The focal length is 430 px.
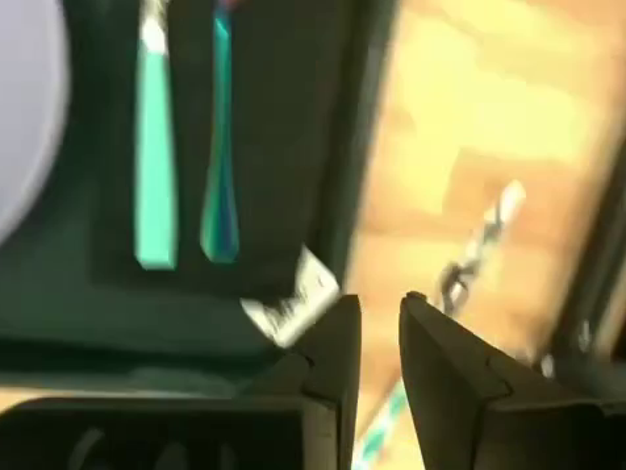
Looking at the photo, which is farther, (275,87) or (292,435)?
(275,87)

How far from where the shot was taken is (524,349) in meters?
0.296

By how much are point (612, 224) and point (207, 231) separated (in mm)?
256

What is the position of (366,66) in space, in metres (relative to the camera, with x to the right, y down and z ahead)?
(0.028, -0.088, 0.222)

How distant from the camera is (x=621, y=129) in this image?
262mm

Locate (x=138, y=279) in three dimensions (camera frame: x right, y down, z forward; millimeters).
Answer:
(-101, 26, 254)

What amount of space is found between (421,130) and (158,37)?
15.2 centimetres

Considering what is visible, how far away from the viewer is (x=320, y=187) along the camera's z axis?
247mm

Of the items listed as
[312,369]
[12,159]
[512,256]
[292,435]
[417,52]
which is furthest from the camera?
[512,256]

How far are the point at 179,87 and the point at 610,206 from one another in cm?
27.6

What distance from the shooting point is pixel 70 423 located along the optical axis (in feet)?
0.120

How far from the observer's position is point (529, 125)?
256 mm

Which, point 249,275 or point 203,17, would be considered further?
point 249,275

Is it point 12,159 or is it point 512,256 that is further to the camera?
point 512,256

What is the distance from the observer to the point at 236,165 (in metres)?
0.244

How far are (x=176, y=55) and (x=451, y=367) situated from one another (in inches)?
8.58

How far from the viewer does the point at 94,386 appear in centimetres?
25.6

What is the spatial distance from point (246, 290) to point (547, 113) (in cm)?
21.4

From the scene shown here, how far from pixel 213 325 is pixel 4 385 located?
119mm

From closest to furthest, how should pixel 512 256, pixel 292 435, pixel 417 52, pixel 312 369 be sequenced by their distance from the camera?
pixel 292 435 < pixel 312 369 < pixel 417 52 < pixel 512 256

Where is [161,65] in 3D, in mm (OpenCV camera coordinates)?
(-79, -89, 226)

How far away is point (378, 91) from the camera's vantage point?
226mm

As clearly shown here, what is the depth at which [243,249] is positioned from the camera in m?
0.253
